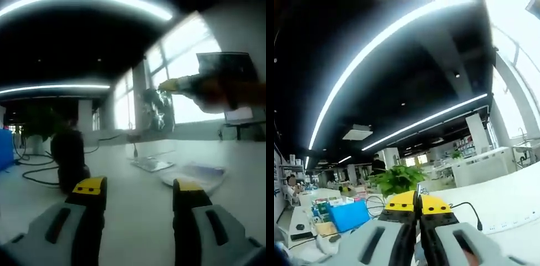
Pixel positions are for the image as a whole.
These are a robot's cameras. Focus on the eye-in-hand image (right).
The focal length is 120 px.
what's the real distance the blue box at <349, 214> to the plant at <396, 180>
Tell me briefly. About 1.2 feet, straight-line.
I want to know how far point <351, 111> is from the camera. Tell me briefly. I'd say 9.5 feet.
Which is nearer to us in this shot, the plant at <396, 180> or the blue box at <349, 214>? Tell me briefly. Looks like the blue box.
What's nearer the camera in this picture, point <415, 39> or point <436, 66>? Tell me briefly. Pretty sure it's point <415, 39>.
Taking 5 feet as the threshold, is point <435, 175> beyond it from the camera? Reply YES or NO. YES.
